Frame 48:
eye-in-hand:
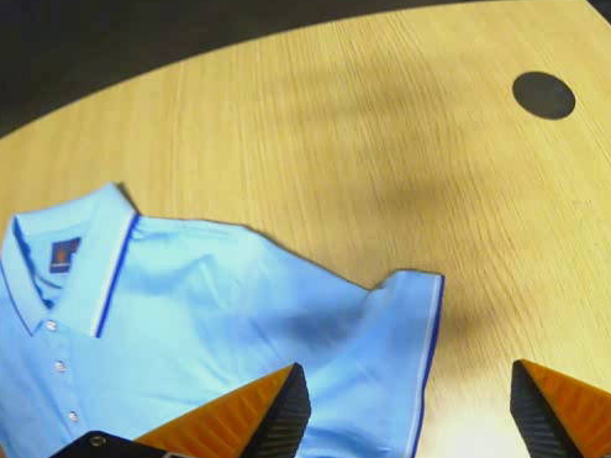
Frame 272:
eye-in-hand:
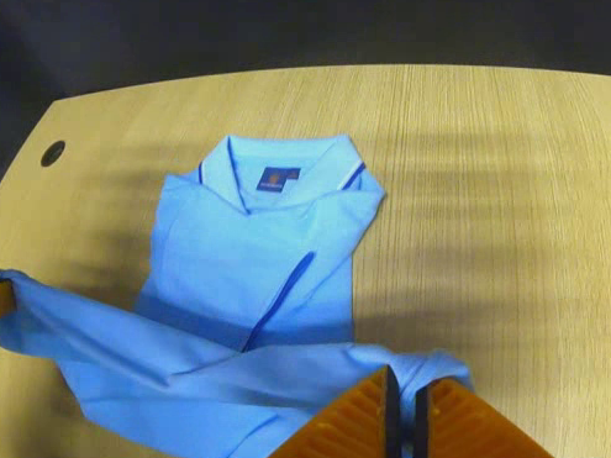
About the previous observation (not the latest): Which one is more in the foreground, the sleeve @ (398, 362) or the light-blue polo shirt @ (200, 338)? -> the sleeve
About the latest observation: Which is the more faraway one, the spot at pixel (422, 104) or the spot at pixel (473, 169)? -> the spot at pixel (422, 104)
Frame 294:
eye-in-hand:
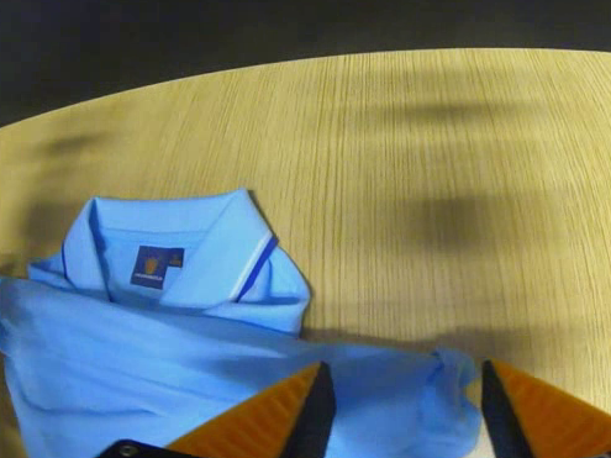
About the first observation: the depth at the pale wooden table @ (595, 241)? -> roughly 20.4 cm
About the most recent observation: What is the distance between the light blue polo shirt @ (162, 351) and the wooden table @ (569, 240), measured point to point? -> roughly 24.4 cm
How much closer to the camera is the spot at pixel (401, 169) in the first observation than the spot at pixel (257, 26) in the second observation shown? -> 15.3 cm
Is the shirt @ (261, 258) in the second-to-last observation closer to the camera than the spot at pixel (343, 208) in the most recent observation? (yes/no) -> no
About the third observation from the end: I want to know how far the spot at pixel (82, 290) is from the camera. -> roughly 27.1 cm
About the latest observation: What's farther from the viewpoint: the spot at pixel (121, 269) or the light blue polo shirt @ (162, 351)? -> the spot at pixel (121, 269)
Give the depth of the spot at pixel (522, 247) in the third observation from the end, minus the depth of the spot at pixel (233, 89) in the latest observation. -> -10.5 cm
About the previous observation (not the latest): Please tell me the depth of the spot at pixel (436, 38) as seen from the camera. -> roughly 38.4 cm
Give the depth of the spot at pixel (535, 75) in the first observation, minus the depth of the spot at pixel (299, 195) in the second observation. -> -11.6 cm
